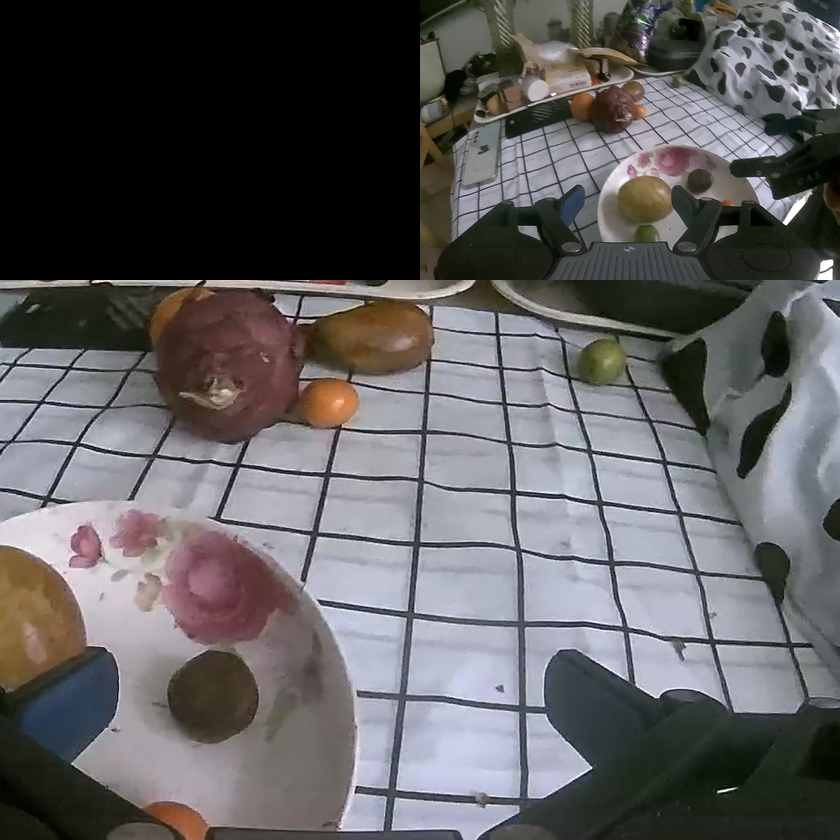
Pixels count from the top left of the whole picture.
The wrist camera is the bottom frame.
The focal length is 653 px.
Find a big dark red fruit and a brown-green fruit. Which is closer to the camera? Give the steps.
Big dark red fruit: pixel (226, 366), depth: about 30.5 cm
Brown-green fruit: pixel (372, 338), depth: about 37.3 cm
Comparison: 30.5 < 37.3
Closer to the camera: big dark red fruit
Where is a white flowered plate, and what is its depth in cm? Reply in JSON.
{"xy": [272, 735], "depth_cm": 21.7}
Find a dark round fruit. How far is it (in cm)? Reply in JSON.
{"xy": [213, 697], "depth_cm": 20.8}
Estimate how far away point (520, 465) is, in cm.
33.2
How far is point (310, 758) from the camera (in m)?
0.202
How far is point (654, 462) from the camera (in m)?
0.337
